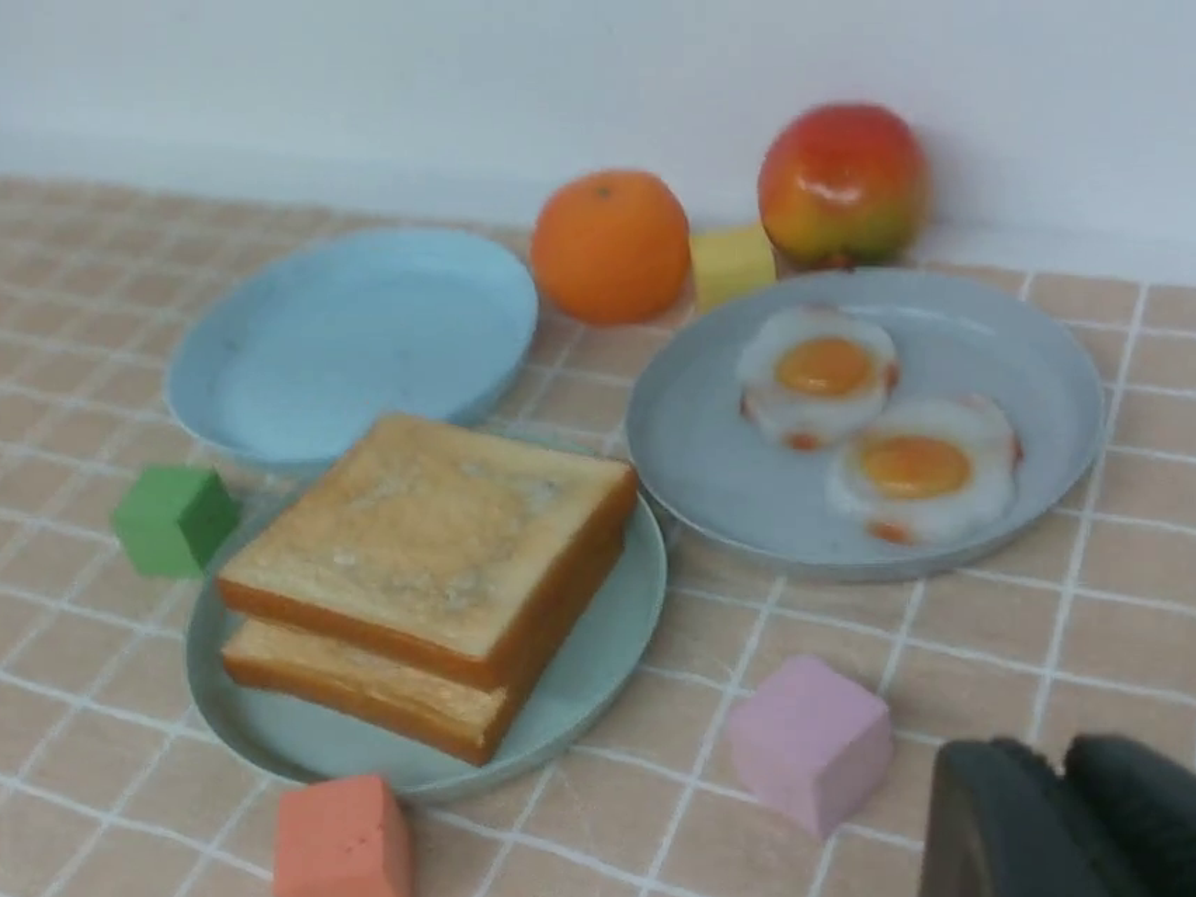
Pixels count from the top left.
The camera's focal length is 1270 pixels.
Could you say which is larger in real life, the top slice or the orange-red cube near (339, 833)?
Answer: top slice
To get to the pale mint-green plate near (313, 746), does the top slice need to travel up or down in the frame?
Answer: down
the spot where the orange-red cube near (339, 833) is: what camera-relative move (left/right, up/down, forward/back) gets the pink cube near (813, 725) there? In centimetres, please. No need to be exact. Positive means right and down and forward.
Answer: -15, 3, 1
